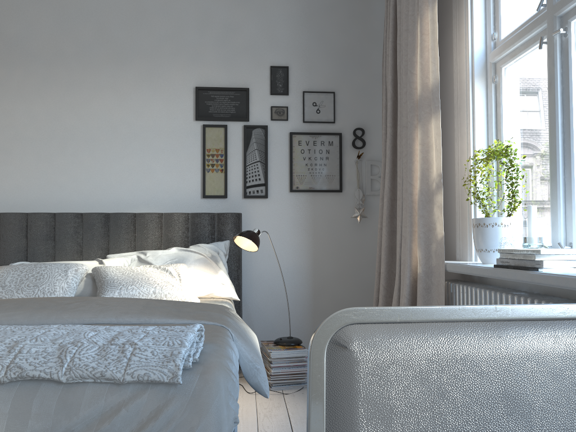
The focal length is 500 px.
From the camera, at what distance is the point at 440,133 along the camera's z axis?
2430mm

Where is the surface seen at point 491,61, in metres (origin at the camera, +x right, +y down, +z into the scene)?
(1.02, -0.82, 2.50)

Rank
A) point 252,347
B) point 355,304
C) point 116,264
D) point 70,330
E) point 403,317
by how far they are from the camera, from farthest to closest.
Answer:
point 355,304
point 116,264
point 252,347
point 70,330
point 403,317

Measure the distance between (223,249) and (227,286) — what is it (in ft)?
1.01

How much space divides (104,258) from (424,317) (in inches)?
118

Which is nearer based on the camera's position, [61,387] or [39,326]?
[61,387]

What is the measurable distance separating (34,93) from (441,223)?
2.74 m

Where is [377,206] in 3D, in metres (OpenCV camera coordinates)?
(0.63, -0.13, 3.51)

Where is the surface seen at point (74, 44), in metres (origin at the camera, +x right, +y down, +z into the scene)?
(-1.44, -1.21, 3.36)

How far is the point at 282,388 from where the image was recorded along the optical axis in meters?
2.89

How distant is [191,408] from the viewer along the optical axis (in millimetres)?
1224

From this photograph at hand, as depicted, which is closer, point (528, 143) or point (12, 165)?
point (528, 143)

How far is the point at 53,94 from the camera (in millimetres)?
3332

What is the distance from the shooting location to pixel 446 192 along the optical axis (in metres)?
2.87

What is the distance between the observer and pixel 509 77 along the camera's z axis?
2.42 metres

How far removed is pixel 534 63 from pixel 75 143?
2.76m

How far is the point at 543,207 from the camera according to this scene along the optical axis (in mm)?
2157

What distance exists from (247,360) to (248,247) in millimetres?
1010

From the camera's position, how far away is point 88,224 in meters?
3.17

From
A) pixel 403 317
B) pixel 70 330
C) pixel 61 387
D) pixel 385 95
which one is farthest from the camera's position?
pixel 385 95

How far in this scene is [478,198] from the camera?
2.40m

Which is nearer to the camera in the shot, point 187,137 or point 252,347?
point 252,347

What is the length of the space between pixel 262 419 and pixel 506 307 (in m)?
2.14
